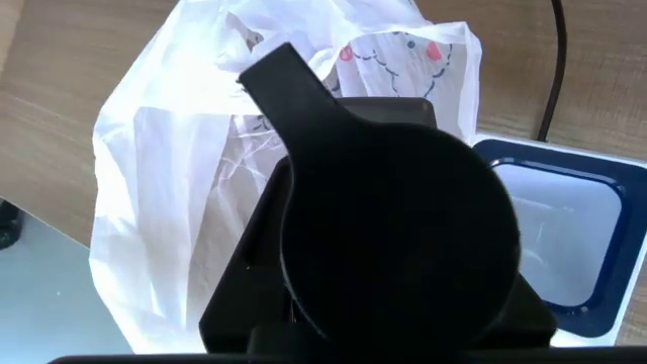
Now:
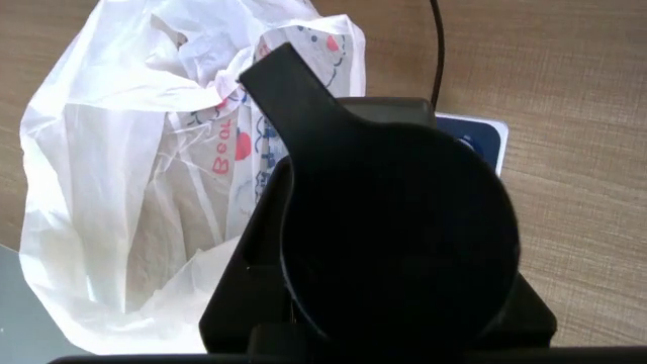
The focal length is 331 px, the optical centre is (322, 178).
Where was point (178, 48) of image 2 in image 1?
[251, 47]
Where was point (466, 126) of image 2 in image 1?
[611, 166]
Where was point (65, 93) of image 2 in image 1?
[136, 97]
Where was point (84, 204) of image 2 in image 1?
[149, 210]
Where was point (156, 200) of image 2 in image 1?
[219, 209]
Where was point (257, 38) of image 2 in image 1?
[345, 42]
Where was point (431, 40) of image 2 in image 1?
[543, 46]
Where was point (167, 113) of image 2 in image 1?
[233, 117]
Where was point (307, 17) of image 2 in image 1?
[413, 23]
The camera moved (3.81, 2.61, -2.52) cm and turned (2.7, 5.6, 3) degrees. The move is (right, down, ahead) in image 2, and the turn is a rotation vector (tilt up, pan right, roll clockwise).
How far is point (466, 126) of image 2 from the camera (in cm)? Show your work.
Match in image 1: (611, 166)
Lens distortion: small
With the camera's turn undone = (611, 166) rotated by (-2.7, -5.6, -3) degrees = (557, 169)
Shift in x = 557 − 466 = 91 px
Pixels from centre = 557 − 322 = 235 px
Depth = (focal length × move right − pixels from centre × move ahead) ÷ shift = (331 × 3.81 − 235 × (-2.52)) ÷ 91 = (1261.11 − (-592.2)) ÷ 91 = 1853.31 ÷ 91 = 20.4 cm
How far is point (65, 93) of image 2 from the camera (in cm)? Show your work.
Match in image 1: (136, 97)
Lens distortion: small
With the camera's turn undone = (136, 97) rotated by (-2.7, -5.6, -3) degrees = (89, 120)
Shift in y = 120 − 93 = 27 px
Pixels from centre = 120 − 178 = -58 px
Depth = (focal length × move down − pixels from centre × move ahead) ÷ shift = (331 × 2.61 − (-58) × (-2.52)) ÷ 27 = (863.91 − 146.16) ÷ 27 = 717.75 ÷ 27 = 26.6 cm
